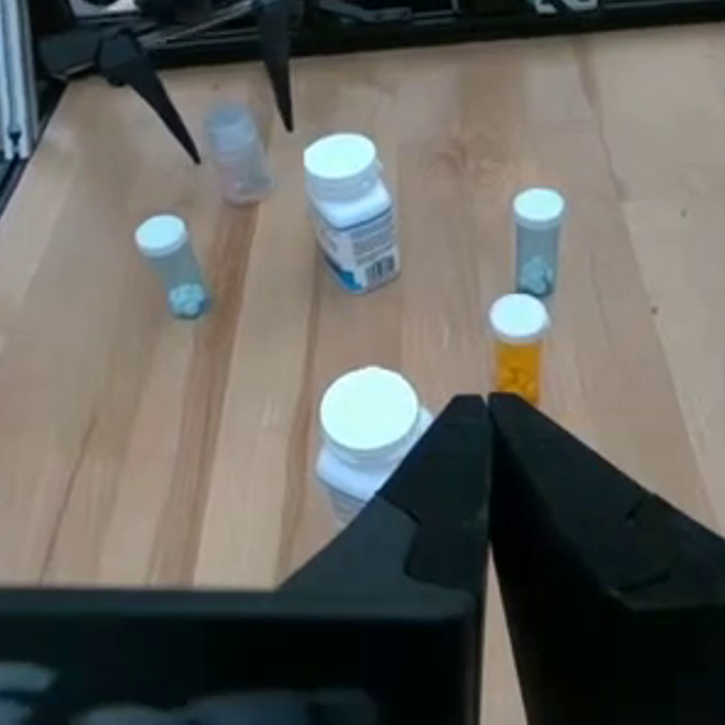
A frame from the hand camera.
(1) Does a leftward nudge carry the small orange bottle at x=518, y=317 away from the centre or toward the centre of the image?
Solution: Toward the centre
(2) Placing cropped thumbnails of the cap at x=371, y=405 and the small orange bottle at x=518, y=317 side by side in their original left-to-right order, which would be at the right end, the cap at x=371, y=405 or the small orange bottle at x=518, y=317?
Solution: The small orange bottle
